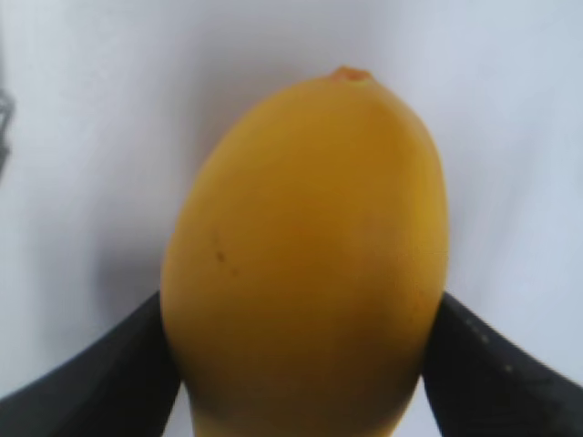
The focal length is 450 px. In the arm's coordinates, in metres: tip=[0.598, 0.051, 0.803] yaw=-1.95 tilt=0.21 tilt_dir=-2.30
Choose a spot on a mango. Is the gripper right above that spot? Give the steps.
Mango: at (310, 255)
Where the gripper would land: (301, 334)
Error right in the picture ~ -0.004 m
Error up in the picture ~ 0.039 m
Picture right, in the arm's axes = (cos(yaw), sin(yaw)) = (cos(-1.95), sin(-1.95)) = (-0.370, -0.929)
Picture up, in the arm's axes = (-sin(yaw), cos(yaw)) = (0.929, -0.370)
Move = error right * picture right + error up * picture up = -0.004 * (-0.370, -0.929) + 0.039 * (0.929, -0.370) = (0.038, -0.011) m
New position = tip + move = (0.598, 0.051) + (0.038, -0.011) = (0.636, 0.040) m
Distance to move = sqrt(0.038**2 + (-0.011)**2) = 0.040 m
Lined up (within 0.02 m)? 0.040 >= 0.02, so no
